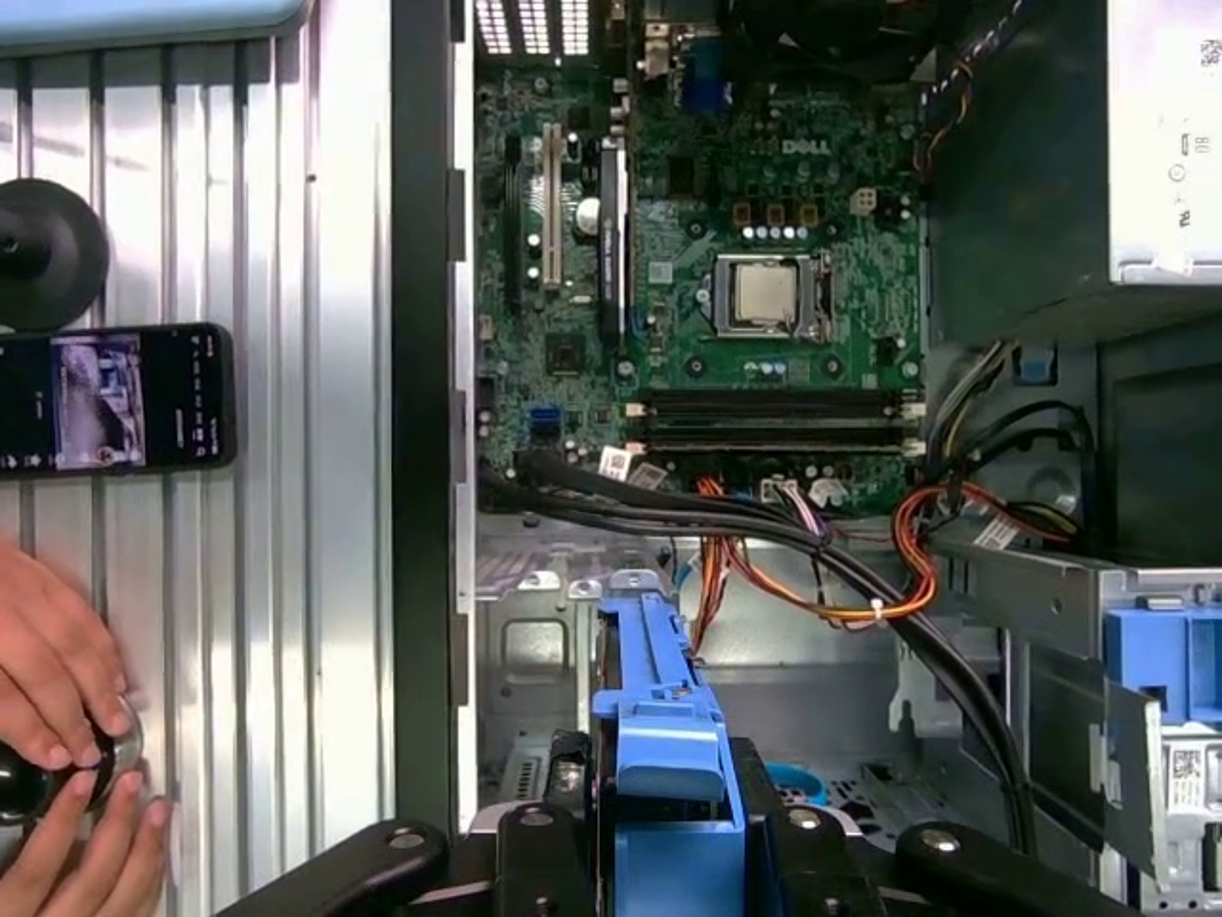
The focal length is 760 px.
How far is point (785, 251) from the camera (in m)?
0.412
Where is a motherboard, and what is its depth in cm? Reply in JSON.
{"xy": [697, 281], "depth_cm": 41.1}
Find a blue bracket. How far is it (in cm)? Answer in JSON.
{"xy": [676, 864], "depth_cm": 11.4}
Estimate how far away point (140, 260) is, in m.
0.417
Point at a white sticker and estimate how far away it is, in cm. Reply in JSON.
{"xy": [1186, 763], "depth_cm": 25.8}
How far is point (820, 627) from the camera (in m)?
0.430
